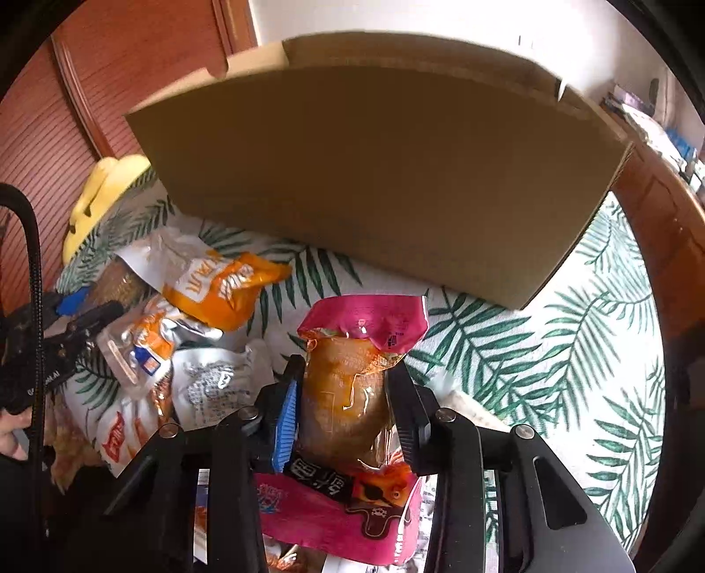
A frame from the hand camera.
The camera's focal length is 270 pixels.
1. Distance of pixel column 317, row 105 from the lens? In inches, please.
It's about 3.4 inches away.
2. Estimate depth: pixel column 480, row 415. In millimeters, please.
104 millimeters or so.
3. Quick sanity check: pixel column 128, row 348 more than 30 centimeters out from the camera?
no
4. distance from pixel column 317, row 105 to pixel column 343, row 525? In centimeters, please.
Just about 15.5 centimeters.
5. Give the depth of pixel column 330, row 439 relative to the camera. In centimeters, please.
That's 8.9 centimeters.
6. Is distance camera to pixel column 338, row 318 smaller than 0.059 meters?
no
